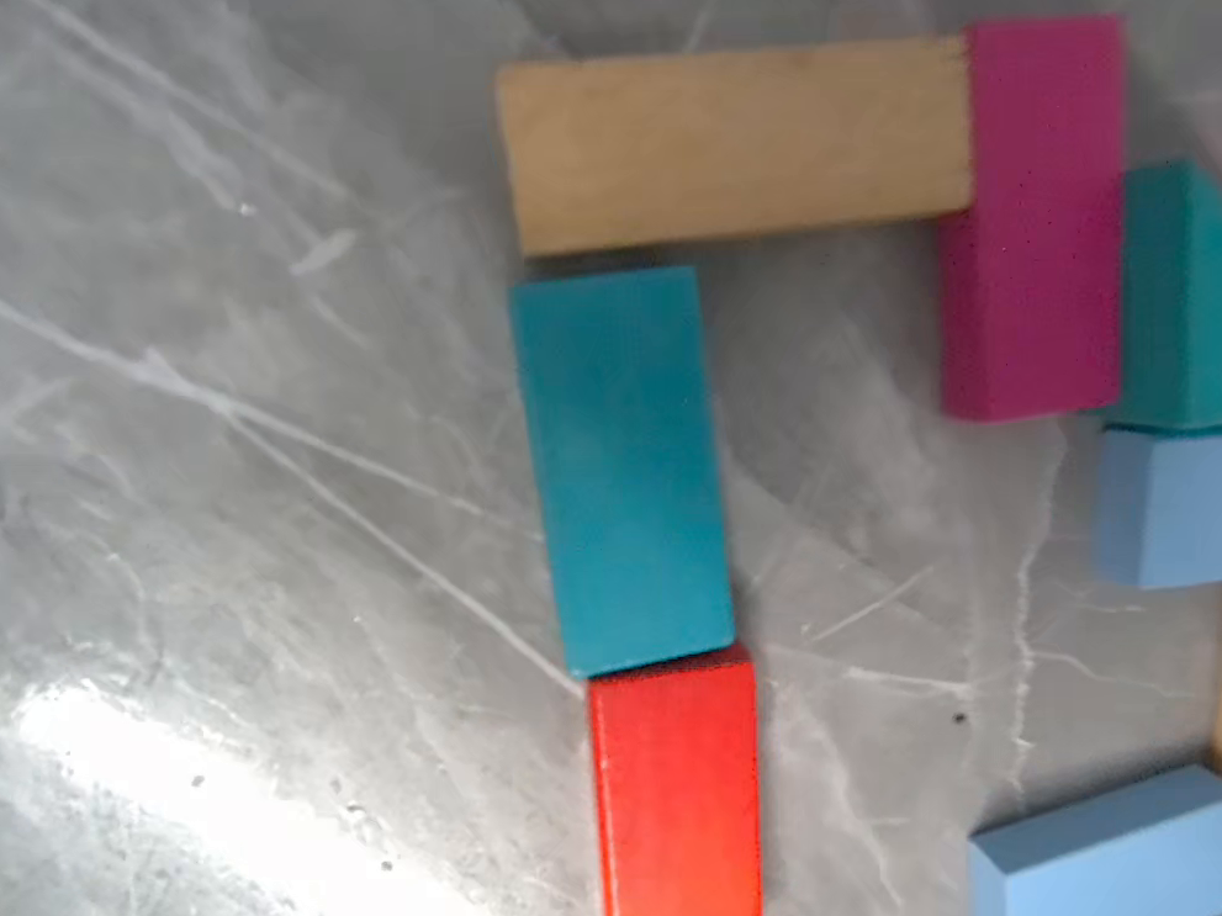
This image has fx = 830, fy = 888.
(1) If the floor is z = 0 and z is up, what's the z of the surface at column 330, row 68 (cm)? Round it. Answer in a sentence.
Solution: The surface at column 330, row 68 is 0cm above the floor.
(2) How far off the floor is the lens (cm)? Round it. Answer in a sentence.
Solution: The camera is 15cm above the floor.
